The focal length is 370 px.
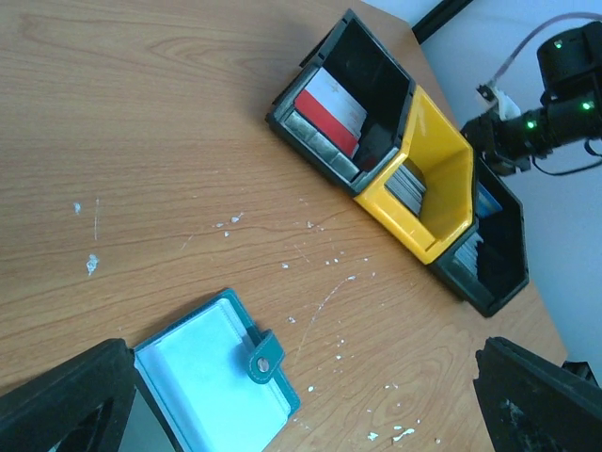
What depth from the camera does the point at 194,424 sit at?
0.221 m

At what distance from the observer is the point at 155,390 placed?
0.218m

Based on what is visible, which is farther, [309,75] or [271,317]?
[309,75]

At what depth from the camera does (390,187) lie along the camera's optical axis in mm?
468

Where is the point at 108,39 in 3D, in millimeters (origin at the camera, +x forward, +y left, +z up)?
(297, 155, 153)

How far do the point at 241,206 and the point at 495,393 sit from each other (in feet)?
0.842

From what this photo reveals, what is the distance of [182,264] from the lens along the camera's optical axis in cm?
26.5

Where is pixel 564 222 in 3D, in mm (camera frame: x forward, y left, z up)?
(647, -475, 8)

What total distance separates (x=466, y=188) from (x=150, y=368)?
0.388 m

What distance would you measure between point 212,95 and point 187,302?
0.646ft

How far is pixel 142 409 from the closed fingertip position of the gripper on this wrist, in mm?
160

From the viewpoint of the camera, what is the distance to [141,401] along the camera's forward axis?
0.686ft

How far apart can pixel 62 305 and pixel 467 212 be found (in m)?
0.390

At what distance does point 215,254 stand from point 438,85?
2.265 feet

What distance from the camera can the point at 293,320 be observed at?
12.10 inches

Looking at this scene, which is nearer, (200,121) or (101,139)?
(101,139)

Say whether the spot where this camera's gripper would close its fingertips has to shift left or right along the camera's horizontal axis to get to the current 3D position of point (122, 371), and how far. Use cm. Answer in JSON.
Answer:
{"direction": "left", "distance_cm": 4.5}

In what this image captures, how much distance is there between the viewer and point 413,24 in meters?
0.769

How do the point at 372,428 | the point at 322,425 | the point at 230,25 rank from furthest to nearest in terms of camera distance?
1. the point at 230,25
2. the point at 372,428
3. the point at 322,425

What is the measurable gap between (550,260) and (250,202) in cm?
61.8

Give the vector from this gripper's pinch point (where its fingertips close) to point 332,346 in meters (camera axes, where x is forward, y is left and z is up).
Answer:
(0.227, -0.029, -0.069)

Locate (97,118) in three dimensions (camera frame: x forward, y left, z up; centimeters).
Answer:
(26.6, 14.7, 7.9)

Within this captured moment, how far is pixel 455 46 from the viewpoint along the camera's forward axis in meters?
0.743

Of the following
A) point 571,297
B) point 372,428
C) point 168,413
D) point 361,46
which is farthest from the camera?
point 571,297

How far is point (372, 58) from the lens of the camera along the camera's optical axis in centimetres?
44.3

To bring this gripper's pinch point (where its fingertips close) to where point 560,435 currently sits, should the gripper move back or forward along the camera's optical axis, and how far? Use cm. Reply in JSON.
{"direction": "back", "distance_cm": 3.0}
